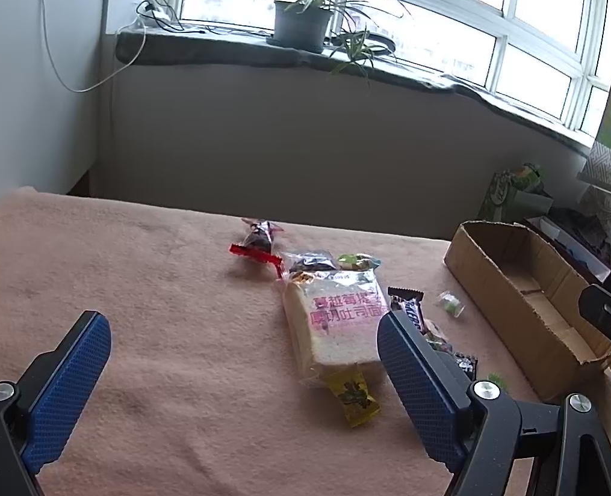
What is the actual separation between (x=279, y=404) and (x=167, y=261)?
19.5cm

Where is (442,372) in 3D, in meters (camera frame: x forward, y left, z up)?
(0.084, -0.035, -0.031)

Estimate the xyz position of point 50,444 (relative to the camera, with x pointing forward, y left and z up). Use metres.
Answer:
(0.061, 0.055, -0.047)

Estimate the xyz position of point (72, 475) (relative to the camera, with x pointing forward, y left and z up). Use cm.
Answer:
(16.8, 13.7, -15.1)

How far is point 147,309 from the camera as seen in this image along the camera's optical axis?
309mm

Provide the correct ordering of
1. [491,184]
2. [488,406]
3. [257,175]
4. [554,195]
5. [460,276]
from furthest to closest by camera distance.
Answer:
1. [554,195]
2. [491,184]
3. [257,175]
4. [460,276]
5. [488,406]

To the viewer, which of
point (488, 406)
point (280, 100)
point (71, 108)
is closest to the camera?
point (488, 406)

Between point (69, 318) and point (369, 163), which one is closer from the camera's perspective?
point (69, 318)

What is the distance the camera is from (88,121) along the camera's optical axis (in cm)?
68.9

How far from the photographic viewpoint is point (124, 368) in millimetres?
250

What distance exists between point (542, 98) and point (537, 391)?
208.2 centimetres

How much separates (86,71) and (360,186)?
2.374ft

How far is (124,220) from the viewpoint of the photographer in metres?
0.407

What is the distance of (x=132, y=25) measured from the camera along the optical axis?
0.711 m

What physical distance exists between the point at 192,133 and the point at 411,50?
1227mm

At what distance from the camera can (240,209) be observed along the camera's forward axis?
0.940 meters

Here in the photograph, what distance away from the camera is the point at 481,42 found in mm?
1517

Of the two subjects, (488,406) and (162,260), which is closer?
(488,406)

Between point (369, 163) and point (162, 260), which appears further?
point (369, 163)

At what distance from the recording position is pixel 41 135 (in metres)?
0.480

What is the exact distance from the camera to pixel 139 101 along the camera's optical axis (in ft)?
2.421

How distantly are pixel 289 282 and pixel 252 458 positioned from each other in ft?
0.551

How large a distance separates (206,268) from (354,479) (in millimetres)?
252
